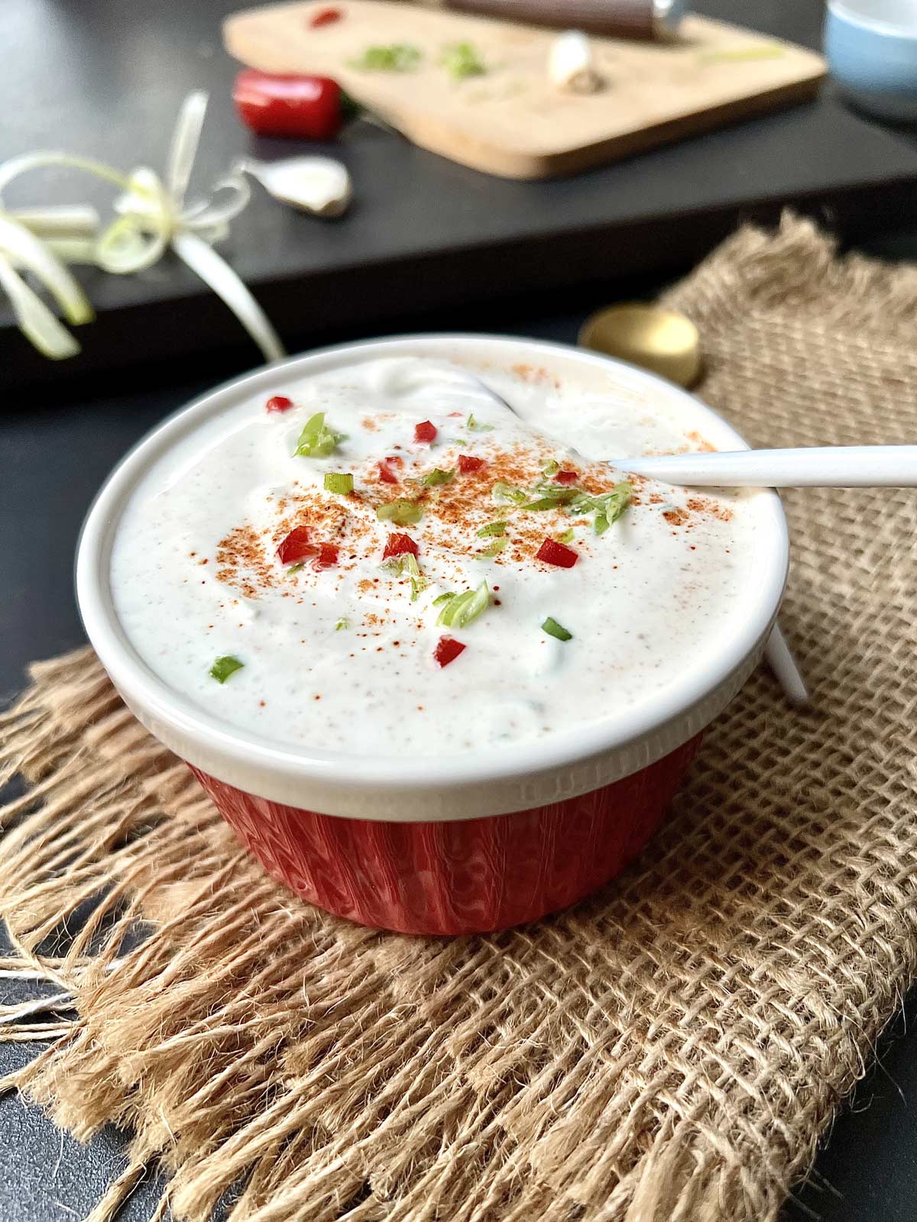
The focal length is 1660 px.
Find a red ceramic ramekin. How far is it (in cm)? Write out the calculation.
Position in the image: (468, 800)
Edges: (126, 702), (708, 721)
Span in pixels = √((708 - 126)² + (721 - 702)²) = 582 px
Real span ≈ 8.2 cm
Distance = focal length × real span / span in pixels = 1660 × 8.2 / 582 = 23.4 cm
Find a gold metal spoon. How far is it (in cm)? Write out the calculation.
Position in the image: (647, 340)
Edges: (586, 321), (700, 357)
Span in pixels = √((700 - 586)² + (357 - 321)²) = 120 px
Real span ≈ 2.5 cm
Distance = focal length × real span / span in pixels = 1660 × 2.5 / 120 = 34.6 cm
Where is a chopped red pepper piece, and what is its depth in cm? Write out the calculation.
Position in the image: (289, 104)
Edges: (232, 95), (342, 115)
Span in pixels = √((342 - 232)² + (115 - 95)²) = 112 px
Real span ≈ 2.7 cm
Distance = focal length × real span / span in pixels = 1660 × 2.7 / 112 = 40.0 cm
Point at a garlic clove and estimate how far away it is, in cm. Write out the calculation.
Position in the image: (305, 182)
Edges: (238, 166), (352, 195)
Span in pixels = √((352 - 238)² + (195 - 166)²) = 118 px
Real span ≈ 2.7 cm
Distance = focal length × real span / span in pixels = 1660 × 2.7 / 118 = 38.0 cm
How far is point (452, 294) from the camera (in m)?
0.367
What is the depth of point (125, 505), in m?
0.262
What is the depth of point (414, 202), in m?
0.377
